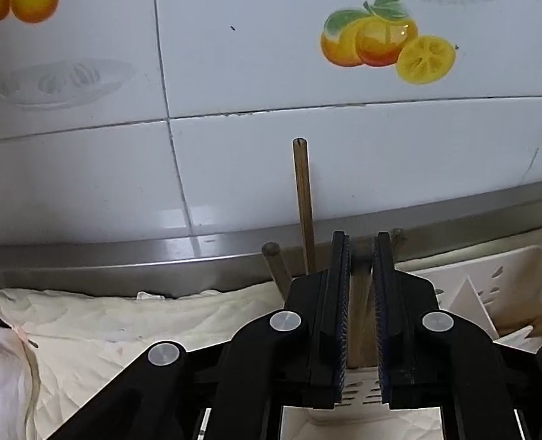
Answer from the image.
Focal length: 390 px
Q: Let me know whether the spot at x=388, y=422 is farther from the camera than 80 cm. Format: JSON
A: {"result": false}
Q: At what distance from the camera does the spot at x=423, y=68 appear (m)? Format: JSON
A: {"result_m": 0.241}
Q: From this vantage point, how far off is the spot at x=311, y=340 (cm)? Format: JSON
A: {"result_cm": 8.4}
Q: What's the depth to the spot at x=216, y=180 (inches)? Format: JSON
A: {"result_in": 11.4}
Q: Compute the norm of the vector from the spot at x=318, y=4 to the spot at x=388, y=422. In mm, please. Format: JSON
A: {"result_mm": 335}
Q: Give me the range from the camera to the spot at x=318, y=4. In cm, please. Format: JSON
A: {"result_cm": 20.3}
